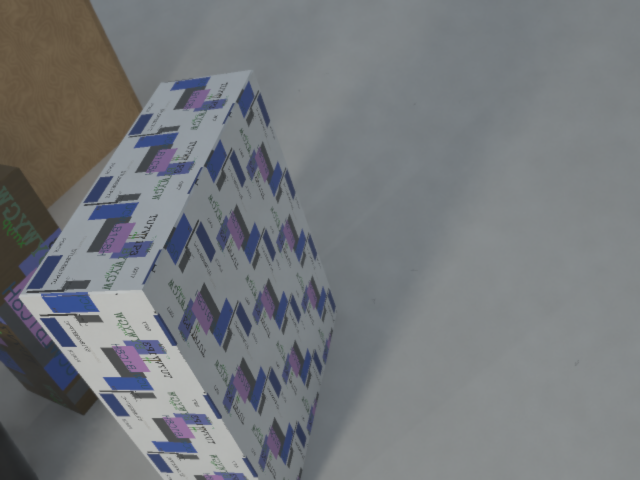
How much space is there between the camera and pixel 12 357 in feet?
1.649

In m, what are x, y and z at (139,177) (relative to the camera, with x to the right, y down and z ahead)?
(-0.090, -0.031, 0.339)

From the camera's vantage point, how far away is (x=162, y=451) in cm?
36.9

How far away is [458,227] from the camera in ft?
1.860

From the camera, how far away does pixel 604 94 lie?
0.651m

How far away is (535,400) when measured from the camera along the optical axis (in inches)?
17.02

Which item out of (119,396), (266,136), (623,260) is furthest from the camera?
(623,260)

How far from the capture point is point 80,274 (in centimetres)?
29.2

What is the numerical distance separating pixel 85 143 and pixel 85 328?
1.748ft

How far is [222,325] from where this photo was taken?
1.114 feet

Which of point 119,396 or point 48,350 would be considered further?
point 48,350

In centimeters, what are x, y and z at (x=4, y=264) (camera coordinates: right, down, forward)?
(-20.4, 1.6, 43.9)

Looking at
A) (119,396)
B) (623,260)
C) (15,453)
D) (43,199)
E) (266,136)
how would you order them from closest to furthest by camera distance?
(119,396), (266,136), (15,453), (623,260), (43,199)

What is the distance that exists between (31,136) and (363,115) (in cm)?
35.4

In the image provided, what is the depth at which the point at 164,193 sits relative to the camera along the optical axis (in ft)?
1.057

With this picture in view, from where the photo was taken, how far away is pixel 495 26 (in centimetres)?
80.4

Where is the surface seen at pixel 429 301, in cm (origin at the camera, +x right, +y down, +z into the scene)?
(8.3, 4.7, 51.5)

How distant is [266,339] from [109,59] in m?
0.526

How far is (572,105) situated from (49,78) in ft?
1.768

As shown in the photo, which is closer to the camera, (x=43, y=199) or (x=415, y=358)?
(x=415, y=358)

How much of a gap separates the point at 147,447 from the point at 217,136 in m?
0.172

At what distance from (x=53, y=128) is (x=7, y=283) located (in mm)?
347
